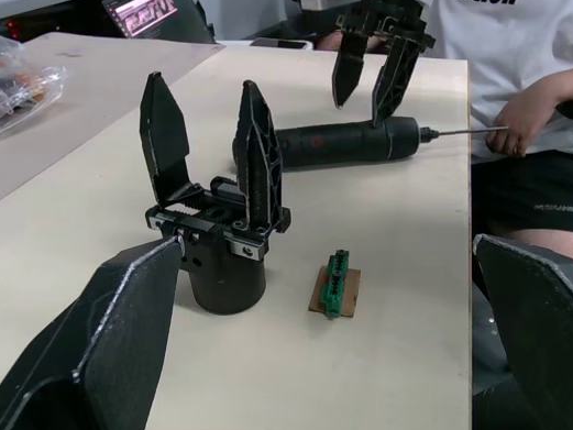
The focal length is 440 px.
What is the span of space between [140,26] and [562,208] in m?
0.890

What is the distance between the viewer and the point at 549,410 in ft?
0.236

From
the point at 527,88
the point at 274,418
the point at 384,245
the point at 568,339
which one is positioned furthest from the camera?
the point at 527,88

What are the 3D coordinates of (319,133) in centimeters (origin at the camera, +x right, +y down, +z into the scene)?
(2.9, -7.1, 38.2)

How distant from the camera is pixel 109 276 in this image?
0.242 ft

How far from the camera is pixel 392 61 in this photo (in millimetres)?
356

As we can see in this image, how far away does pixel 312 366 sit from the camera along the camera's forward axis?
0.229 metres

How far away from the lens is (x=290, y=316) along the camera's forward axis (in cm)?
25.8

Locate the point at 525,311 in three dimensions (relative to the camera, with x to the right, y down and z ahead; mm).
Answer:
(45, 18, 79)

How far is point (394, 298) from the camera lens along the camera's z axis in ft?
0.874

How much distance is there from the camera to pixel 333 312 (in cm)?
25.8

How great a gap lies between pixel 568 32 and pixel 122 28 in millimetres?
841

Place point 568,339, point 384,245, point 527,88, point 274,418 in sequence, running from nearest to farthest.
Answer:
point 568,339 → point 274,418 → point 384,245 → point 527,88

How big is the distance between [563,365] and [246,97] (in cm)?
16.7

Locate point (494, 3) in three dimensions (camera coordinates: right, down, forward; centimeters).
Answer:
(38.5, -39.1, 79.4)

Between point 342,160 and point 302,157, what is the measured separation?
3.8 cm

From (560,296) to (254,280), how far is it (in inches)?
7.85

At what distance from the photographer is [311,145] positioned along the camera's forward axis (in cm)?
38.0

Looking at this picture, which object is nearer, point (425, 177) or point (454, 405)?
point (454, 405)

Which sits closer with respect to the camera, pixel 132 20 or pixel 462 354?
pixel 462 354

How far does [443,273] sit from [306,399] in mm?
129

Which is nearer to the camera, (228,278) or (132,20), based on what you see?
(228,278)

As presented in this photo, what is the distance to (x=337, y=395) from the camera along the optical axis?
0.215 metres
